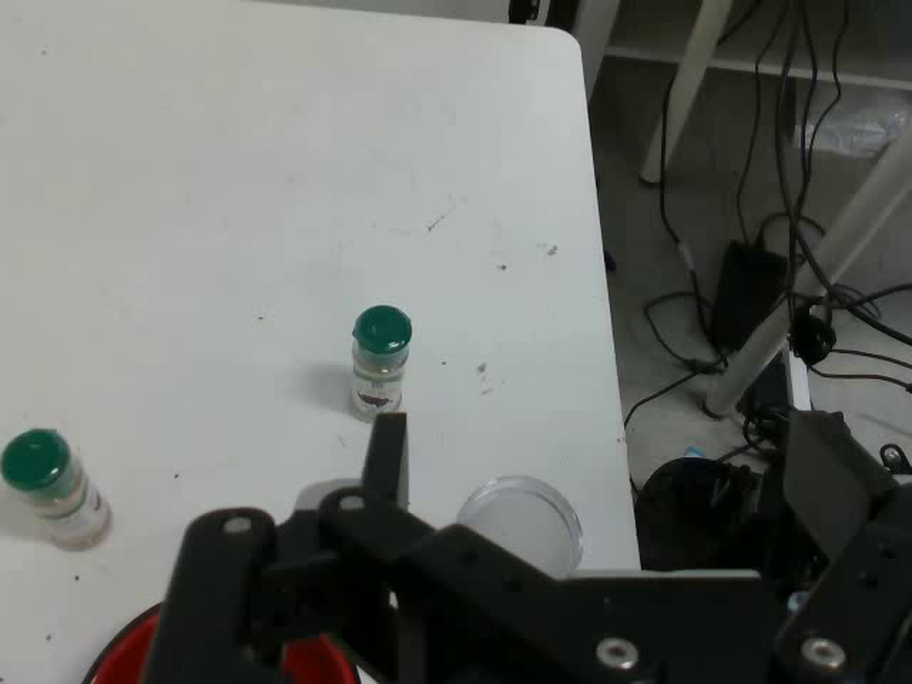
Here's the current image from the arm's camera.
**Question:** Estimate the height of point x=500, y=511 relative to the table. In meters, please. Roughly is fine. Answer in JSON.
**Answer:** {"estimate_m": 0.17}

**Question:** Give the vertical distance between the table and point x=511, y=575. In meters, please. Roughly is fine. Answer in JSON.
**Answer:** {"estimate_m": 0.46}

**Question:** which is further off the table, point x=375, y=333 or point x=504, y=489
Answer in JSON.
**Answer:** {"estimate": "point x=504, y=489"}

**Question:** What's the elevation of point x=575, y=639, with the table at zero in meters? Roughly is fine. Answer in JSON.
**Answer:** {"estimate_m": 0.47}

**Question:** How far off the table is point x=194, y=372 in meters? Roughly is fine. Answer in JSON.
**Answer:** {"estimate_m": 0.00}

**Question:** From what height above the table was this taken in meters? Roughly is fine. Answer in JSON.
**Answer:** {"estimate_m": 0.57}

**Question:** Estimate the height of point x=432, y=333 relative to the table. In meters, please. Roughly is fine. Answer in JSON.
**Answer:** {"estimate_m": 0.00}

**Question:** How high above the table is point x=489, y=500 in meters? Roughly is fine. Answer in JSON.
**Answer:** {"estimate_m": 0.17}

